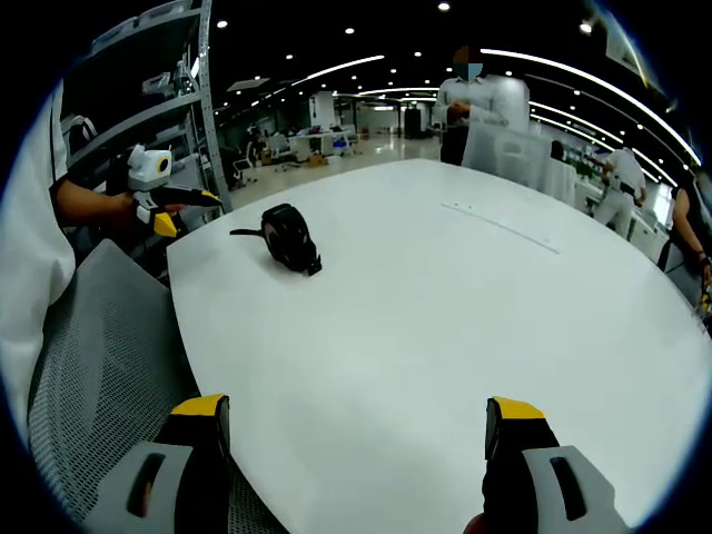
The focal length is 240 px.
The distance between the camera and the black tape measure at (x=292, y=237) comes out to 30.9 cm.
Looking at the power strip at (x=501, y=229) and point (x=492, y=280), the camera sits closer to point (x=492, y=280).
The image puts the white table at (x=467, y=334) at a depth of 22.3 cm.
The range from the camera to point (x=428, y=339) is 22.2 cm.
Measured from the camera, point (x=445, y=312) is 24.8 cm away.
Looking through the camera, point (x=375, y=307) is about 25.9 cm away.
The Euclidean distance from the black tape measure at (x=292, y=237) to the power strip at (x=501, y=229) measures 37.5 cm.
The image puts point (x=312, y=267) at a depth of 32.0 cm.
